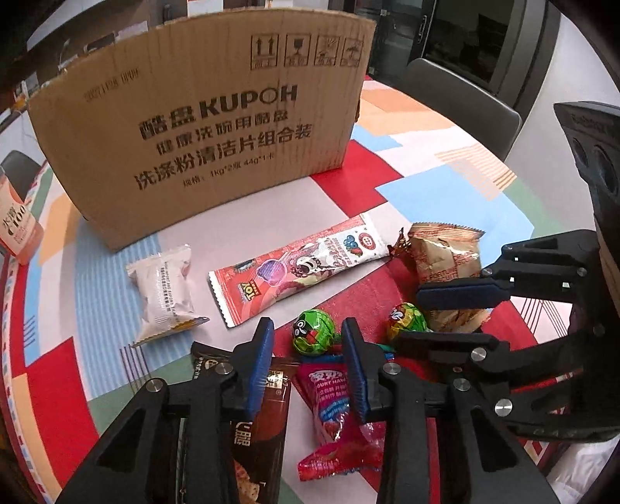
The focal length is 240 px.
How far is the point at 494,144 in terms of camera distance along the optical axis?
0.38 metres

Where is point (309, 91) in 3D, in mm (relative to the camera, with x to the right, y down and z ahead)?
(2, -119, 134)

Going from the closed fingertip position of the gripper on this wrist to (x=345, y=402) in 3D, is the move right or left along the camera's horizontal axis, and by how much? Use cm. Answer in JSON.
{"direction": "right", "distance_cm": 1.7}

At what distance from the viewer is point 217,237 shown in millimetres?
170

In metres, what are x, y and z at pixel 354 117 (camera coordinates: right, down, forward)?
(0.041, -0.125, 0.174)

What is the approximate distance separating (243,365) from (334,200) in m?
0.16

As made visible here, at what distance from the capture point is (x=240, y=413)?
62 mm

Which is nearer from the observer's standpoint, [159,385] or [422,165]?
[159,385]

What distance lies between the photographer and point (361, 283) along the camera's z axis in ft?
0.52

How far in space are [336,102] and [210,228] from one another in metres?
0.14

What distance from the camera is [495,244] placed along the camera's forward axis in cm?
19.5

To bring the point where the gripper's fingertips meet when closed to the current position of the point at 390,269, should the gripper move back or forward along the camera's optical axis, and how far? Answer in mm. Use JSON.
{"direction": "forward", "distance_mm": 37}

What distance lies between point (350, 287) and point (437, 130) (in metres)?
0.37

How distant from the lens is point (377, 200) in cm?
20.4

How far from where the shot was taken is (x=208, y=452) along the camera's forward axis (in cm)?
4.1

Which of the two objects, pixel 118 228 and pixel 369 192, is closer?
pixel 118 228

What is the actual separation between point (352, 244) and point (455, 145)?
1.046ft

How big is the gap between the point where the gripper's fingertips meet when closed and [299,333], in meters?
0.01

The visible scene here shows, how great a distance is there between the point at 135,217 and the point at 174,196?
0.116 feet

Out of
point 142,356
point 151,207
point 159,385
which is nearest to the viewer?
point 159,385

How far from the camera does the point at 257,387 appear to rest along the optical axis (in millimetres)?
75

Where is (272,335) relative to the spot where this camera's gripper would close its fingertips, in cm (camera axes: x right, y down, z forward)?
(-1.7, 0.0, -1.9)

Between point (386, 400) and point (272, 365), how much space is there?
69mm

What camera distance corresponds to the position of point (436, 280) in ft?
0.43

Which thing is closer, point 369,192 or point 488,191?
point 369,192

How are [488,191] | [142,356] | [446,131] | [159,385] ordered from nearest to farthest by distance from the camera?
[159,385] < [142,356] < [488,191] < [446,131]

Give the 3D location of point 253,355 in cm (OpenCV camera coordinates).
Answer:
(-2.1, 3.5, 8.6)
